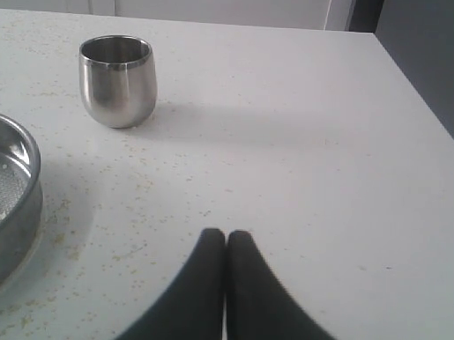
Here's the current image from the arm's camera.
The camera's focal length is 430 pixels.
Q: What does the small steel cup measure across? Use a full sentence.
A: Side to side, the width of the small steel cup is about 7.3 centimeters.
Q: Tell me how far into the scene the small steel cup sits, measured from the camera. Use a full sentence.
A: Judging by eye, the small steel cup is 40.5 centimeters from the camera.
